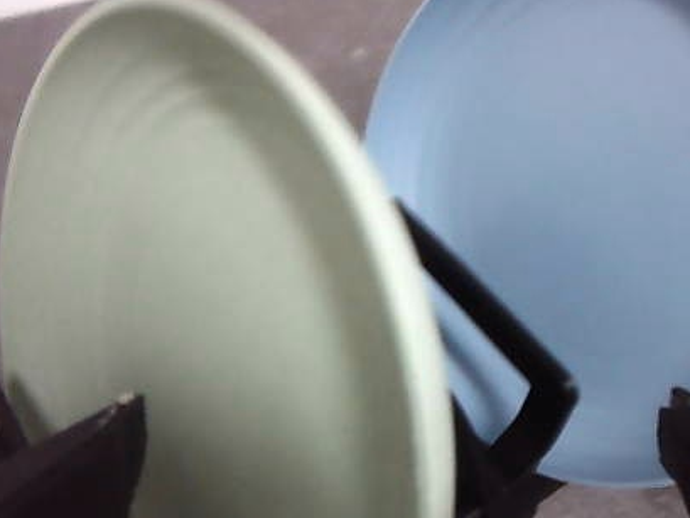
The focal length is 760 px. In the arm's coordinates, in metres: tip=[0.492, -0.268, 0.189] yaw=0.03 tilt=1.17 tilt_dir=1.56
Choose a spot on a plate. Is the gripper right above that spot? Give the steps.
Plate: at (633, 113)
Going straight down, the gripper lands at: (406, 417)
Gap right in the image ≈ 0.089 m
Gap up in the image ≈ 0.168 m
Image right, in the arm's axes = (cos(yaw), sin(yaw)) = (cos(0.03), sin(0.03)) = (1.000, 0.030)
Image up, in the arm's axes = (-sin(yaw), cos(yaw)) = (-0.030, 1.000)
Move = gap right × image right + gap up × image up = 0.089 × (1.000, 0.030) + 0.168 × (-0.030, 1.000) = (0.084, 0.171) m
Goal = tip + move = (0.492, -0.268) + (0.084, 0.171) = (0.576, -0.097) m
Length of the move = √(0.084² + 0.171²) = 0.191 m
Lined up (within 0.02 m)? 0.191 ≥ 0.02, so no
